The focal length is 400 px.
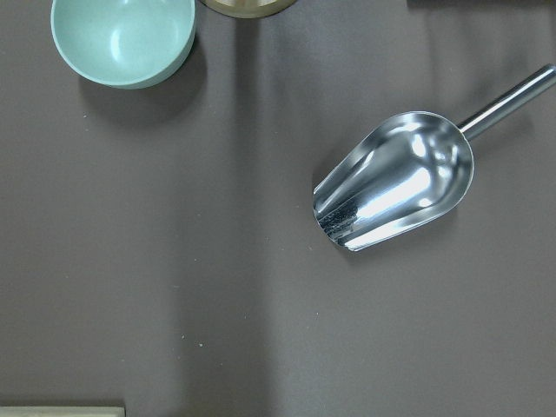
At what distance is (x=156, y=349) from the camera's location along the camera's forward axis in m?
0.397

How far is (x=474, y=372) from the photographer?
0.377 metres

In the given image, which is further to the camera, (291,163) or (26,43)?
(26,43)

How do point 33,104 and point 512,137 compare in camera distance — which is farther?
point 33,104

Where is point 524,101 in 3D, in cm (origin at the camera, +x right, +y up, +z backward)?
(21.7, 9.4, -35.4)

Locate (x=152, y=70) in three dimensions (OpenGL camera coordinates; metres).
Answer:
(-0.130, 0.140, -0.411)

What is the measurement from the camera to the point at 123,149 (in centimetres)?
41.4

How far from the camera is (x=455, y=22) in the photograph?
0.404 metres

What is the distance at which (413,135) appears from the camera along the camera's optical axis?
0.369m

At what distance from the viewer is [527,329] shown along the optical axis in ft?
1.237

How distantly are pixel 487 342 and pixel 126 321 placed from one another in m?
0.350

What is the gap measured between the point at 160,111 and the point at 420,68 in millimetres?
268

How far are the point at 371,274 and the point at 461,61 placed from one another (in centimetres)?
23.1

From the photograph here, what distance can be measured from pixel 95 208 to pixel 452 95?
1.239ft

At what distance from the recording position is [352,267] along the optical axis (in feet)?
1.285

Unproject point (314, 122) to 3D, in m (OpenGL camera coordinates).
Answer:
(0.036, 0.086, -0.405)

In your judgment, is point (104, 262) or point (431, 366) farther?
point (104, 262)

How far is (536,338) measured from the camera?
0.376 meters

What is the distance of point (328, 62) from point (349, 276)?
217 mm

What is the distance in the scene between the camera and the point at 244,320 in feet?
1.292

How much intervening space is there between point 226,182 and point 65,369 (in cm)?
24.7
